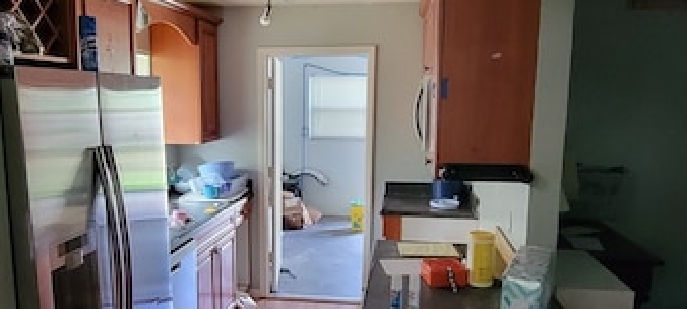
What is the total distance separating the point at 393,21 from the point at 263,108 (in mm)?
1102

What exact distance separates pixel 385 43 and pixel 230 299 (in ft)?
6.78

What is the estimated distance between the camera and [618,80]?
3341mm

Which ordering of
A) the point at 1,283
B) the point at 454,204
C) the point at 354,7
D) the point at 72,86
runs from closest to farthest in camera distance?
the point at 1,283 → the point at 72,86 → the point at 454,204 → the point at 354,7

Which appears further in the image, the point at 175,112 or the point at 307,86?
the point at 307,86

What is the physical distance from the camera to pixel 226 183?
3.56m

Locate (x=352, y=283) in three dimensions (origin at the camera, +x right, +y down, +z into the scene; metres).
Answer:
(0.06, 1.08, 4.33)

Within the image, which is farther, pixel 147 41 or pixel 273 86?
pixel 273 86

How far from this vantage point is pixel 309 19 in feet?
12.3

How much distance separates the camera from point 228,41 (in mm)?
3824

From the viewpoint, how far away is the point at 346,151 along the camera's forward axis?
263 inches

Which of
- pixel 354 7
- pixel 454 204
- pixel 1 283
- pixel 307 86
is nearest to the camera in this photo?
pixel 1 283

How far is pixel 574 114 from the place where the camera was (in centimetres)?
338

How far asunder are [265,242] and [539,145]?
8.59 feet

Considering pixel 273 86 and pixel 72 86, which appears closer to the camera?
pixel 72 86

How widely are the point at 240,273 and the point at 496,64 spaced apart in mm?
2813

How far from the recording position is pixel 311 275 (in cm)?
450

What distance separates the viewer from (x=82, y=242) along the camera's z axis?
1.63 m

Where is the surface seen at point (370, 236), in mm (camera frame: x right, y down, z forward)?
(189, 604, 3803)

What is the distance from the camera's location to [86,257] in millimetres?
1652

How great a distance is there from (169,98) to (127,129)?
1698 mm

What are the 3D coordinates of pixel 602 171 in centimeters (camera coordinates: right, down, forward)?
(160, 11, 332)

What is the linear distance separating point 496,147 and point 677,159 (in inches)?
88.0
